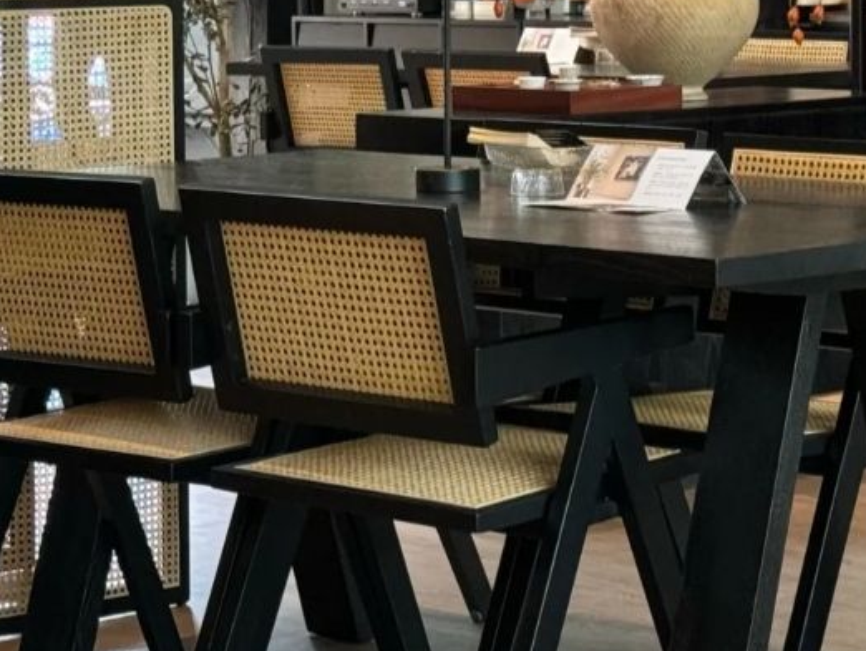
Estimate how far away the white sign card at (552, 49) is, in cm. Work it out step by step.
Endpoints: (516, 50), (577, 50)
True size ≈ 13.8 cm
Apparent size = 577 − 516 = 61 px
Focal length ≈ 2710 px
Depth = focal length × true size ÷ apparent size = 2710 × 13.8 ÷ 61 = 613.1 cm
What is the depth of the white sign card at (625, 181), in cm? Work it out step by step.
Endpoints: (566, 191), (740, 198)
True size ≈ 24.9 cm
Apparent size = √((740 − 566)² + (198 − 191)²) = 174 px
Depth = focal length × true size ÷ apparent size = 2710 × 24.9 ÷ 174 = 387.8 cm
